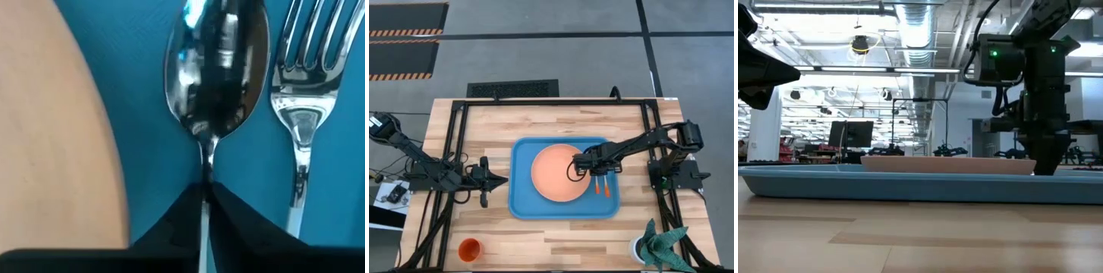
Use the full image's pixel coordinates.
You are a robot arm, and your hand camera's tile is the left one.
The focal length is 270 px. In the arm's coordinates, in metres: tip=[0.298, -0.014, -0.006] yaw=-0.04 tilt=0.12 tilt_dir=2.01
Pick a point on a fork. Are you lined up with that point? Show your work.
Fork: at (305, 91)
Going straight down, the gripper lands at: (202, 193)
Gap right in the image: about 0.036 m
Gap up in the image: about 0.041 m
Image right, in the arm's axes = (cos(yaw), sin(yaw)) = (cos(-0.04), sin(-0.04)) = (0.999, -0.040)
Image up, in the arm's axes = (-sin(yaw), cos(yaw)) = (0.040, 0.999)
Move = gap right * image right + gap up * image up = 0.036 * (0.999, -0.040) + 0.041 * (0.040, 0.999) = (0.038, 0.040) m
Goal = tip + move = (0.298, -0.014) + (0.038, 0.040) = (0.336, 0.026) m
Length of the move = sqrt(0.038^2 + 0.040^2) = 0.055 m
Lined up (within 0.02 m)? 0.055 >= 0.02, so no
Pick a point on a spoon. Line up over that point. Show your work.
Spoon: at (215, 74)
Going straight down, the gripper lands at: (202, 193)
Gap right in the image: about 0.003 m
Gap up in the image: about 0.047 m
Image right, in the arm's axes = (cos(yaw), sin(yaw)) = (cos(-0.04), sin(-0.04)) = (0.999, -0.040)
Image up, in the arm's axes = (-sin(yaw), cos(yaw)) = (0.040, 0.999)
Move = gap right * image right + gap up * image up = 0.003 * (0.999, -0.040) + 0.047 * (0.040, 0.999) = (0.005, 0.047) m
Goal = tip + move = (0.298, -0.014) + (0.005, 0.047) = (0.303, 0.033) m
Length of the move = sqrt(0.005^2 + 0.047^2) = 0.047 m
Lined up before moving (within 0.02 m)? 0.047 >= 0.02, so no
